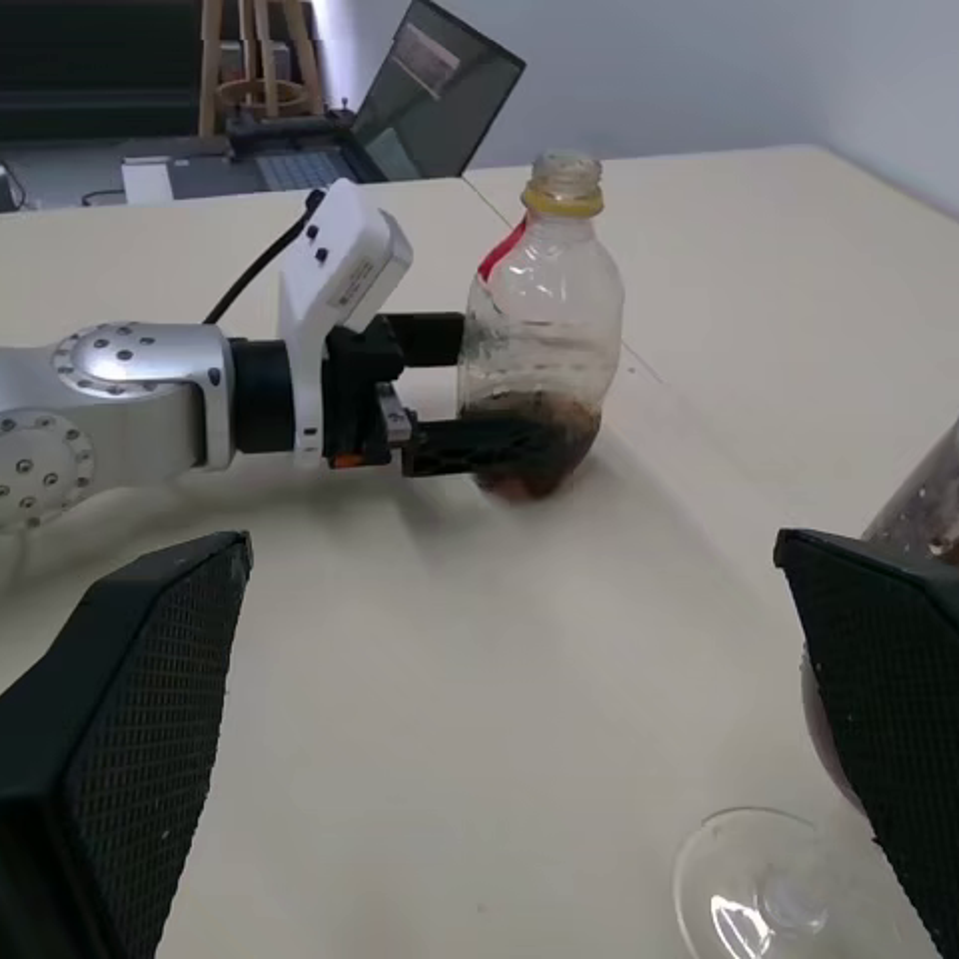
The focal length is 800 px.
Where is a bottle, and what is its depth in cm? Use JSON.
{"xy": [546, 300], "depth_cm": 32.1}
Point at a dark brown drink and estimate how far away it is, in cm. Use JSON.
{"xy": [568, 424], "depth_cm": 35.5}
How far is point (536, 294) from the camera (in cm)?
32.1
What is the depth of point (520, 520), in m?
0.365
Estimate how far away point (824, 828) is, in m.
0.261
